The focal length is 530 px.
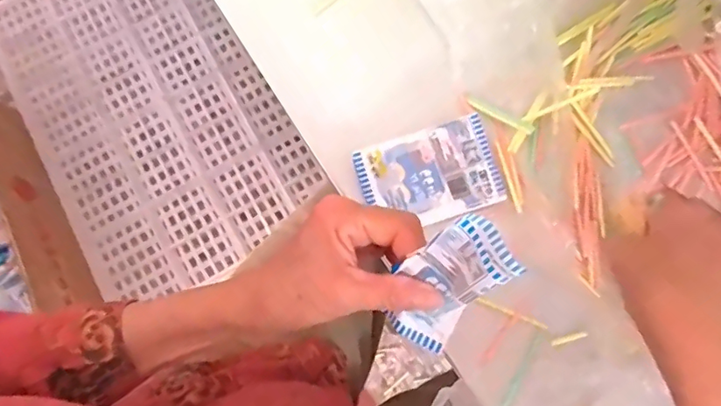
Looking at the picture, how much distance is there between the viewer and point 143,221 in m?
0.775

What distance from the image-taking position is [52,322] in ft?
1.102

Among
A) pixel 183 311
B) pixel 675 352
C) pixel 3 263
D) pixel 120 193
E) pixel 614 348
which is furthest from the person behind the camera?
pixel 3 263

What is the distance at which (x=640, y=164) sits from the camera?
414mm

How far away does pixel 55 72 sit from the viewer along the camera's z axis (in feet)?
2.654

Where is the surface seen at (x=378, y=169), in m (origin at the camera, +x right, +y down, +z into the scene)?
(0.014, -0.026, 0.416)

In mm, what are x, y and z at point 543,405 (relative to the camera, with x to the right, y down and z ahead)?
(132, 146, 384)

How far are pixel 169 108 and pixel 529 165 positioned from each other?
0.593 meters

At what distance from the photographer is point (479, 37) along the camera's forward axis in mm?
424

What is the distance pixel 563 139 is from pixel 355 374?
33.7cm

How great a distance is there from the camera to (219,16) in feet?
2.741

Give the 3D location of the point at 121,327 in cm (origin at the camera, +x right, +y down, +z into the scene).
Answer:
(-14.7, 7.6, 32.6)

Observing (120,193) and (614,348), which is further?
(120,193)

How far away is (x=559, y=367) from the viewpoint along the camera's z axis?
38.9 cm

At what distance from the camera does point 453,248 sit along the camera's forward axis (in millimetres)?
279

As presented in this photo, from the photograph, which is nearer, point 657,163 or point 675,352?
point 675,352

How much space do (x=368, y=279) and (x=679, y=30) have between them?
33.1 cm

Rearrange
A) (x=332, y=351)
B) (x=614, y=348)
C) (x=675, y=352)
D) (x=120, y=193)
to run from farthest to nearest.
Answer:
1. (x=120, y=193)
2. (x=332, y=351)
3. (x=614, y=348)
4. (x=675, y=352)

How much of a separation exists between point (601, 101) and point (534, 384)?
0.743 ft

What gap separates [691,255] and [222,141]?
0.651 m

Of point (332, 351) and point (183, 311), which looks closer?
point (183, 311)

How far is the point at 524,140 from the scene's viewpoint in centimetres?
41.4

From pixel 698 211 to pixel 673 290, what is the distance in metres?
0.051
